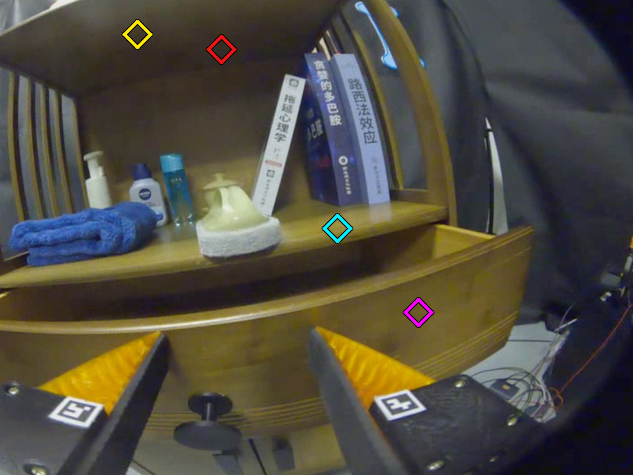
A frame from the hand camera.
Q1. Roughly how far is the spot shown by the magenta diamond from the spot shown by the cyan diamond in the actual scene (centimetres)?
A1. approx. 13.9 centimetres

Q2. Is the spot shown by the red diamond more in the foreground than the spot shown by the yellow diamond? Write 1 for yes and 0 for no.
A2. 0

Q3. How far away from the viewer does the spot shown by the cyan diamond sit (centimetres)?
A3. approx. 29.0 centimetres

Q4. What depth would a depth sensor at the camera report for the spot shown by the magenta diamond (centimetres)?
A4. approx. 17.6 centimetres

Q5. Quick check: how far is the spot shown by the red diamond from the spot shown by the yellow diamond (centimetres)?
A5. approx. 18.1 centimetres

